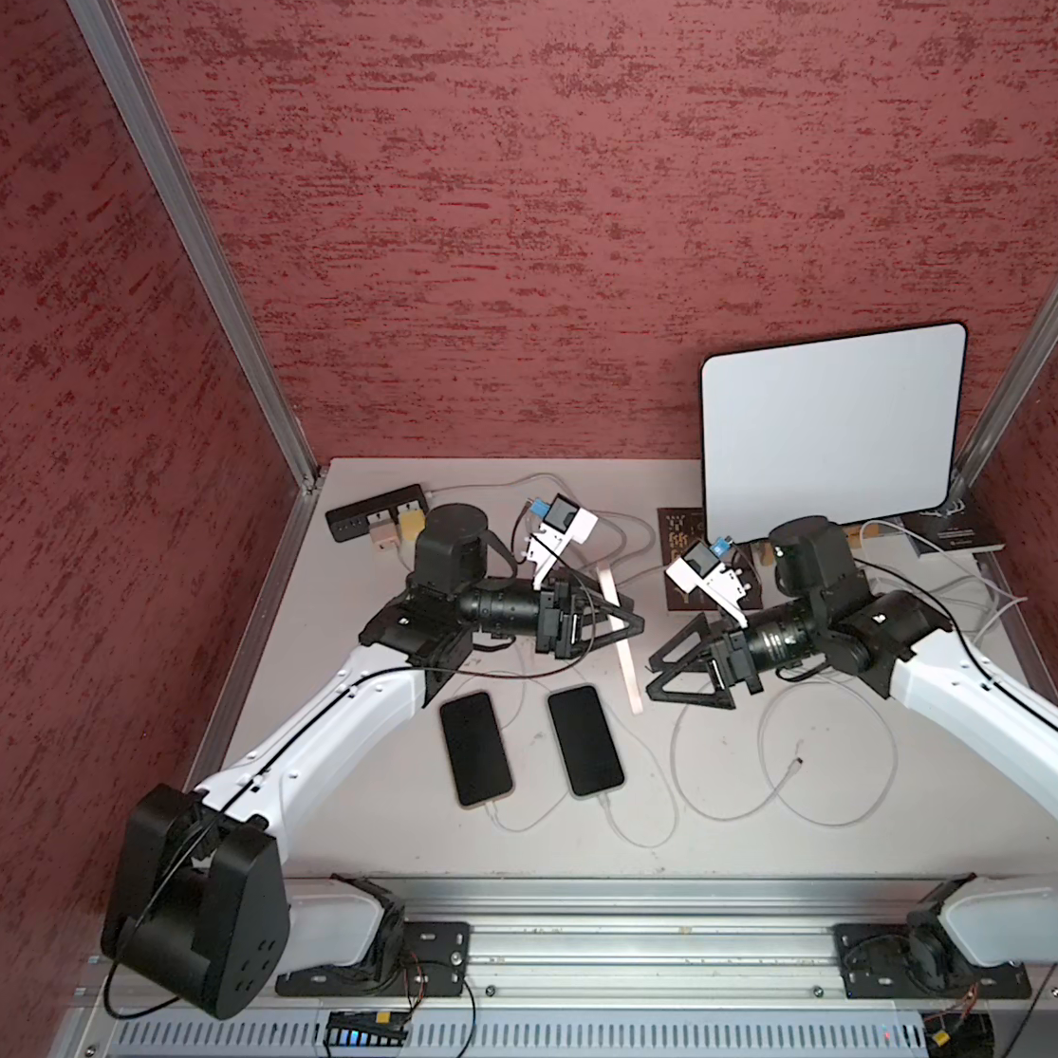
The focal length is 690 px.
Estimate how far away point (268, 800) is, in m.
0.442
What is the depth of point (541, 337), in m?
1.056
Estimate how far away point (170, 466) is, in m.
0.882
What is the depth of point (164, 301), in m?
0.877
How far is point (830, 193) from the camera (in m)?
0.887
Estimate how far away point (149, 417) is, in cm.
84.0
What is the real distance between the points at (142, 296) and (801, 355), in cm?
84.0
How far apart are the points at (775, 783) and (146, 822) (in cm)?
69.8
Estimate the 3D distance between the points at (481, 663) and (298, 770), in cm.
53.3
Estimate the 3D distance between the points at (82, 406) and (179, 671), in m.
0.360
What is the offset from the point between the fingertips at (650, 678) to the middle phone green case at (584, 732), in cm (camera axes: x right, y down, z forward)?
-7.3, 12.0, 23.3
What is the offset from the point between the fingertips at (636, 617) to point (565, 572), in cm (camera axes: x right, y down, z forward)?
-7.3, -4.4, 2.0
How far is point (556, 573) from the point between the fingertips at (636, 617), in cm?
9.2
